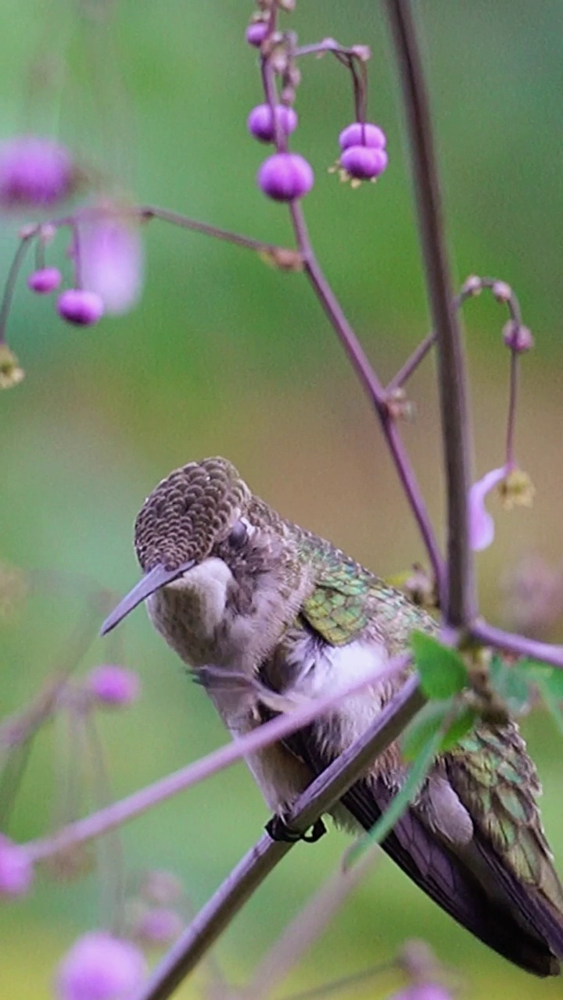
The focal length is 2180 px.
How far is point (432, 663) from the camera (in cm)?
19.0
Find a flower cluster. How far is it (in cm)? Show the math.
Location: (284, 122)
Opposite edges: (245, 36), (353, 186)
Span in pixels = √((353 - 245)² + (186 - 36)²) = 185 px
Actual span ≈ 1.7 cm
Depth = focal length · actual span / span in pixels = 2180 · 1.7 / 185 = 20.0 cm
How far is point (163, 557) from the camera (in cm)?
26.1
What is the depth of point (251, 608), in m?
0.29
